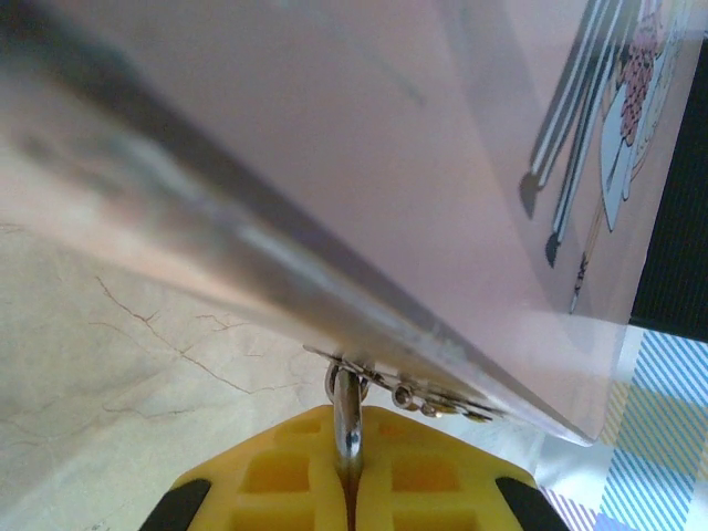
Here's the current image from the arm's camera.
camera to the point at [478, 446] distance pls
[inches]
I'd say 13.8 in.

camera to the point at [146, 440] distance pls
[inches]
I'd say 4.4 in.

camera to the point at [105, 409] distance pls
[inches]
I'd say 4.0 in.

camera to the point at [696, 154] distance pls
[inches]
I'd say 16.8 in.

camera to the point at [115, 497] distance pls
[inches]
I'd say 4.3 in.

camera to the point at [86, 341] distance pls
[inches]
I'd say 3.7 in.

